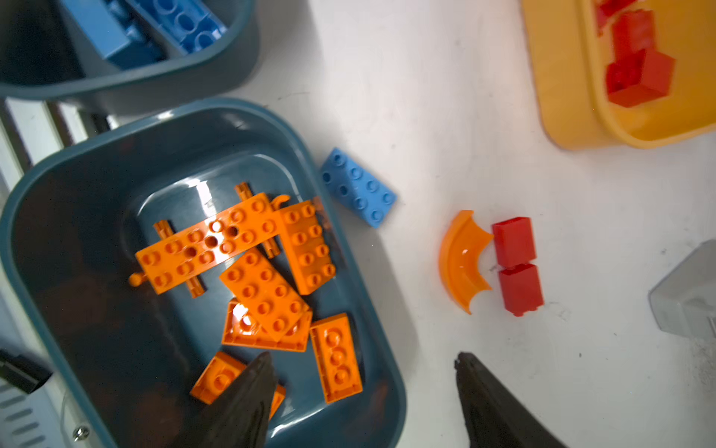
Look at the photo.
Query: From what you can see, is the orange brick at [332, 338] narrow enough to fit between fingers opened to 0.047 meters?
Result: yes
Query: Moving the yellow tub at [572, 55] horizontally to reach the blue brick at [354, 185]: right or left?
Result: left
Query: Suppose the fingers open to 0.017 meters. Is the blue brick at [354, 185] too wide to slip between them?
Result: yes
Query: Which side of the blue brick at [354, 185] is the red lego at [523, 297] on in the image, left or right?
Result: right
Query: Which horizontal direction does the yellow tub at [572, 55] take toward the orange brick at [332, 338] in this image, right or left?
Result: left
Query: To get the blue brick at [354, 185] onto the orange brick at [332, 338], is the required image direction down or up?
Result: down
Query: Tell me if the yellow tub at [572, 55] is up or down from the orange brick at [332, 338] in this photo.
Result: up
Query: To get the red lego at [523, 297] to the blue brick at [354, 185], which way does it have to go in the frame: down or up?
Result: up
